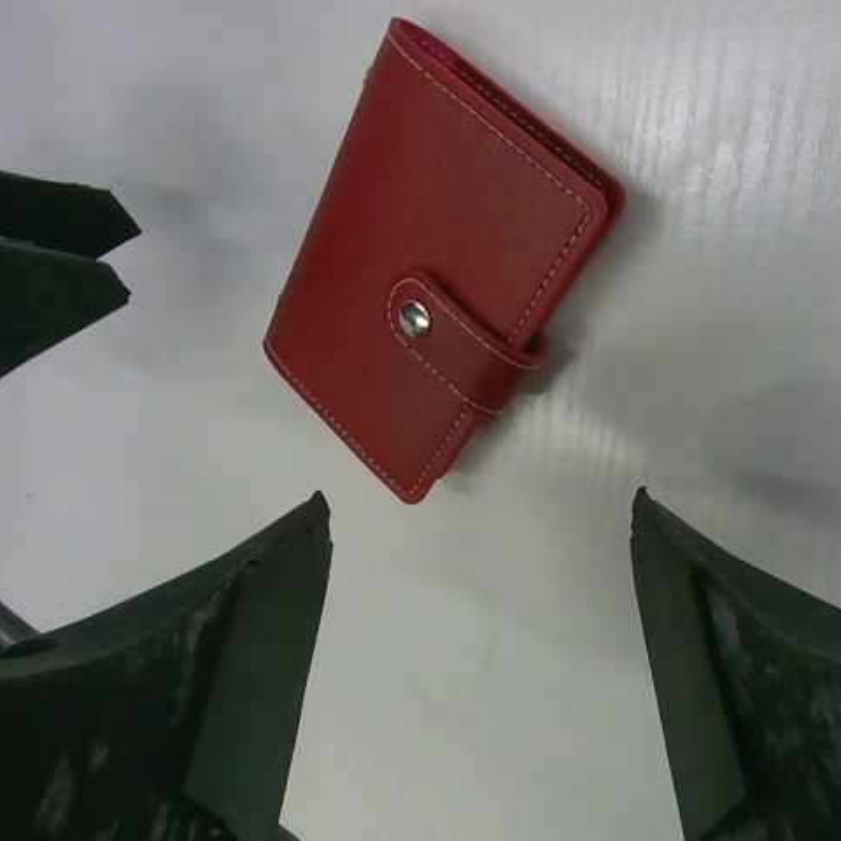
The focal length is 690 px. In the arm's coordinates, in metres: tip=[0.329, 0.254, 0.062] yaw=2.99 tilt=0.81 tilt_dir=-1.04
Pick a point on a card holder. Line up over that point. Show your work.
Card holder: pixel (461, 214)
Spot straight below the gripper: (576, 458)
Gap right in the picture: about -0.020 m
Gap up in the picture: about 0.063 m
Picture right, in the arm's axes = (cos(yaw), sin(yaw)) = (cos(2.99), sin(2.99)) = (-0.989, 0.151)
Picture up, in the arm's axes = (-sin(yaw), cos(yaw)) = (-0.151, -0.989)
Move = gap right * picture right + gap up * picture up = -0.020 * (-0.989, 0.151) + 0.063 * (-0.151, -0.989) = (0.010, -0.065) m
Goal = tip + move = (0.329, 0.254) + (0.010, -0.065) = (0.339, 0.189) m
Distance to move = sqrt(0.010^2 + (-0.065)^2) = 0.066 m
Already lined up (within 0.02 m)? 0.066 >= 0.02, so no
